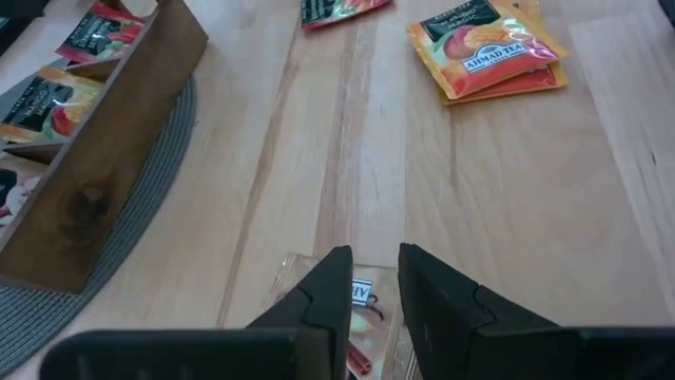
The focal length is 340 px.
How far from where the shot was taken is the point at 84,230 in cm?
19.6

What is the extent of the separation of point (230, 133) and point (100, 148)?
7.8cm

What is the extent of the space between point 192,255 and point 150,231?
0.042m

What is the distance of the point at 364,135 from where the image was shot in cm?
20.3

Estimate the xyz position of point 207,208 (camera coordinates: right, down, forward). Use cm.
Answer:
(-8.2, 0.9, 21.0)

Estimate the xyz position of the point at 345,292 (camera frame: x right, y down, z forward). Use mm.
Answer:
(1, 23, 78)

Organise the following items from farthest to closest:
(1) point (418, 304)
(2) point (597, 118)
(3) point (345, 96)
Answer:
(3) point (345, 96)
(2) point (597, 118)
(1) point (418, 304)

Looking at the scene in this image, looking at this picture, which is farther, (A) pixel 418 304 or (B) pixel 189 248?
(B) pixel 189 248

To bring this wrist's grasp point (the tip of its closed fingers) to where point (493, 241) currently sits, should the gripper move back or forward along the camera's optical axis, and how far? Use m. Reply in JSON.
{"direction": "forward", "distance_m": 0.041}

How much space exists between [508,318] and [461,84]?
0.503 ft

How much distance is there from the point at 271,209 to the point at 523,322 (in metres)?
0.154

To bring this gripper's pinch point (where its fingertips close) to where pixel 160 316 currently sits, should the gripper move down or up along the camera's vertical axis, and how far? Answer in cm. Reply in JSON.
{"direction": "down", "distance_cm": 4.6}

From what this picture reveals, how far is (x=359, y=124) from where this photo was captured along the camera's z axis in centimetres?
20.9

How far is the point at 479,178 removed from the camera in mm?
167

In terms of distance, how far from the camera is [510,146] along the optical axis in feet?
0.562

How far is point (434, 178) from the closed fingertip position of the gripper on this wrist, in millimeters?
80

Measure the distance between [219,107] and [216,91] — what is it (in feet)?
0.069

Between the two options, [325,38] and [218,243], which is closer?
[218,243]

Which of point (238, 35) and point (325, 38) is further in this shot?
point (238, 35)

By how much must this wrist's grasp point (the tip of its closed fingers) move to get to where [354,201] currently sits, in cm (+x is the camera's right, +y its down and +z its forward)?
(-0.2, -1.5, 7.2)

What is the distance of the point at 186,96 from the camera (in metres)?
0.276

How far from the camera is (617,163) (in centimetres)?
15.2

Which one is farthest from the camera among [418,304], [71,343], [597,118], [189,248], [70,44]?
[70,44]

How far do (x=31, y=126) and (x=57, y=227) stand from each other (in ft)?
0.312

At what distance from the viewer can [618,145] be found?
0.510 ft

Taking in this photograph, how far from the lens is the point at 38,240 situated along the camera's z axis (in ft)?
0.568

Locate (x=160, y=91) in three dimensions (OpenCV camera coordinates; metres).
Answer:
(-0.135, -0.077, 0.254)
